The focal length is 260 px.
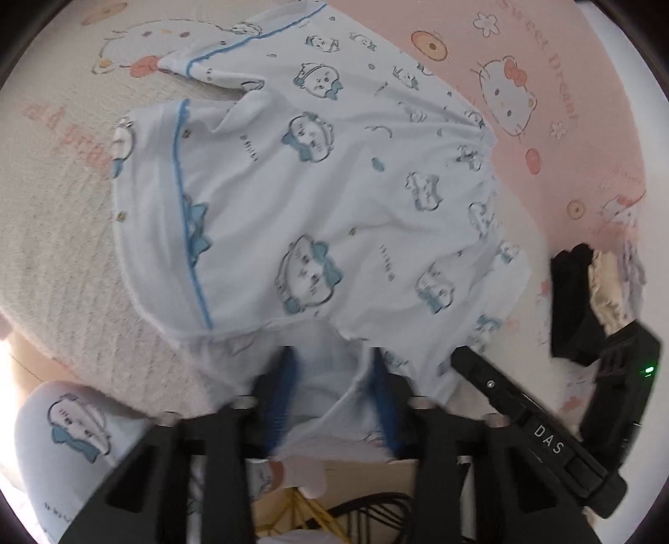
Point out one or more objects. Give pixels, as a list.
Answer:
- pink-and-cream printed blanket [556, 105]

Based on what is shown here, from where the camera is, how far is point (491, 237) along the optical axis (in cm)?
22.6

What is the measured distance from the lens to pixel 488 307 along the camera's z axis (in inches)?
7.91

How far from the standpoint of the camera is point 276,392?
8.7cm

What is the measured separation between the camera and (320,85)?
157 mm

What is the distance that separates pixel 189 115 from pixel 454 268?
0.697 feet

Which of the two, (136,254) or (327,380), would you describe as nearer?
(136,254)

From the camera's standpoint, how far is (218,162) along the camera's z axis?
11.8 centimetres

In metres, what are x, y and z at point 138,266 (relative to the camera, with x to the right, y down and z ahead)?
(-0.084, -0.007, 0.088)

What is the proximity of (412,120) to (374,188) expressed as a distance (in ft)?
0.35

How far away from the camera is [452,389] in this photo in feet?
0.60

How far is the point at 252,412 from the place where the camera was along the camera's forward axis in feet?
0.25

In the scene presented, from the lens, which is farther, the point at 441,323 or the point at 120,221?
the point at 441,323

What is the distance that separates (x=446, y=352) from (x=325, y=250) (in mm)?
120

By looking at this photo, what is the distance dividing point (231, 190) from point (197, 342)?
78 mm

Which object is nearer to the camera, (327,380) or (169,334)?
(169,334)

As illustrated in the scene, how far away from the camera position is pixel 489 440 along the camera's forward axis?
57mm

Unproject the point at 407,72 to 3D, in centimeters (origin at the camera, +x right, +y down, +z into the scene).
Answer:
(9.1, -25.4, 22.6)
